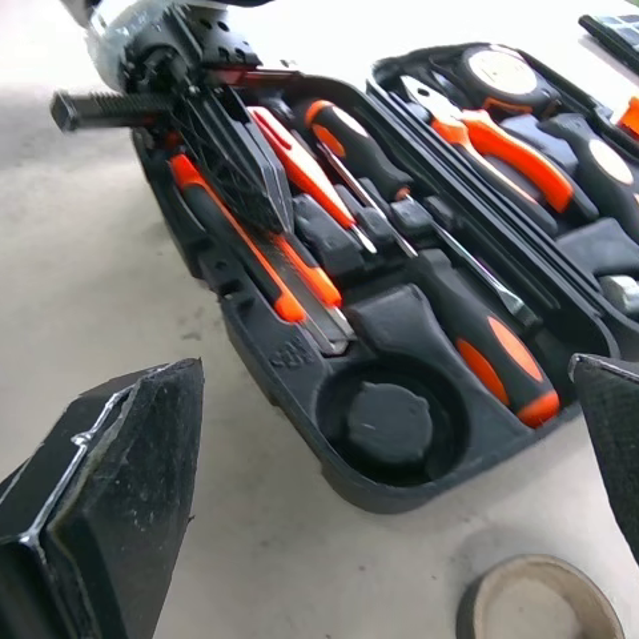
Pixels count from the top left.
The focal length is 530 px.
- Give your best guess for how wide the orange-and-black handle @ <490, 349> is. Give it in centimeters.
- About 2.4 cm
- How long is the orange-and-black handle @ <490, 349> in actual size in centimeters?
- About 9.2 cm
